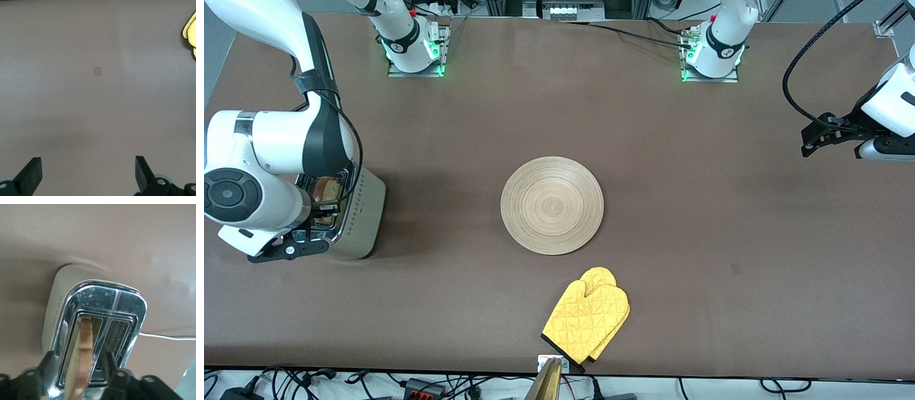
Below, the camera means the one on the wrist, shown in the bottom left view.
| jaw tip to the toaster at (123, 302) distance (mm) | 129 |
